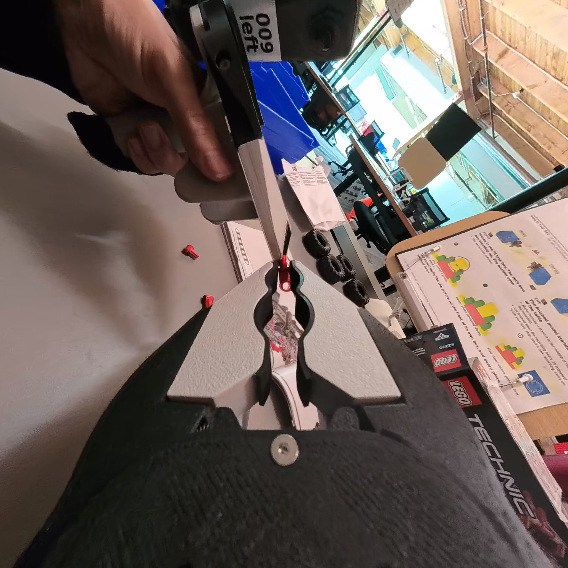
[INFO] pixel (316,164) depth from viewpoint: 31.0 in
[INFO] pixel (491,32) depth (from camera): 180.6 in
[INFO] pixel (224,189) camera depth: 5.5 in
[INFO] pixel (310,80) depth estimate: 119.4 in
